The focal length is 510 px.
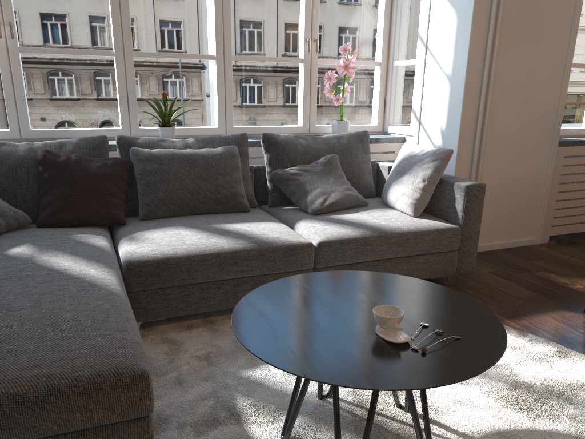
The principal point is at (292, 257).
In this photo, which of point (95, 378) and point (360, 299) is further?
point (360, 299)

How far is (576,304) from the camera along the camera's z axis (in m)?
2.91

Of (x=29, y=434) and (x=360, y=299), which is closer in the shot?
(x=29, y=434)

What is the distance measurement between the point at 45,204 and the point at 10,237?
28 cm

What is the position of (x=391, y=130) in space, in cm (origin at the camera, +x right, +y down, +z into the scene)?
(82, -106, 421)

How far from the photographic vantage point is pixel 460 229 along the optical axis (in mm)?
2982

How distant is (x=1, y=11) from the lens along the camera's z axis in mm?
3073

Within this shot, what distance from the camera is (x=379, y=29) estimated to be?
3048 cm

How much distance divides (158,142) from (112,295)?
4.93 ft

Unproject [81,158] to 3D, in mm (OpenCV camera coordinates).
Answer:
(-1175, -552, 2820)

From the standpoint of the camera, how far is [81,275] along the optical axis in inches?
79.4

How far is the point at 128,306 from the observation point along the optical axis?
1.83 m

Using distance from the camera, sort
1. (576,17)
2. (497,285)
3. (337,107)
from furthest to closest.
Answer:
(337,107)
(576,17)
(497,285)

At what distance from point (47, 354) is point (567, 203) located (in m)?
4.00

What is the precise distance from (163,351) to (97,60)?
188 feet

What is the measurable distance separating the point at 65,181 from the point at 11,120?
910mm

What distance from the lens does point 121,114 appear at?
11.4 ft

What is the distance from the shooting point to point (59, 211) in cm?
268

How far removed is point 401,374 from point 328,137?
2.52 meters

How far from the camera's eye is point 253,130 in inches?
153

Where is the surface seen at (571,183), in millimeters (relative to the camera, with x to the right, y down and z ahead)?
(2246, -599, 4074)

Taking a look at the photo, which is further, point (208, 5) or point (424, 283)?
point (208, 5)

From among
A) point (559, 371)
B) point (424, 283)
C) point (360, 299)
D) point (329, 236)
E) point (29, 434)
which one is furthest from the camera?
point (329, 236)
